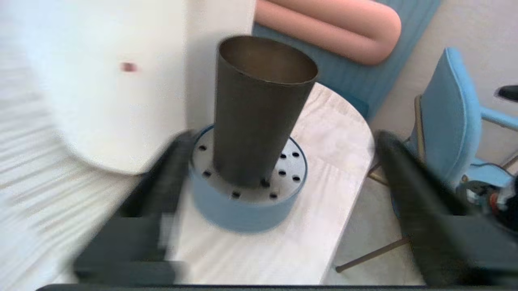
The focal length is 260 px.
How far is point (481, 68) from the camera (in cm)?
99.7
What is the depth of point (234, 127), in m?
0.208
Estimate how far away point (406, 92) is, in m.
1.153
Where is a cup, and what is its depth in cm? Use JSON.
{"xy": [259, 112], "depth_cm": 19.0}
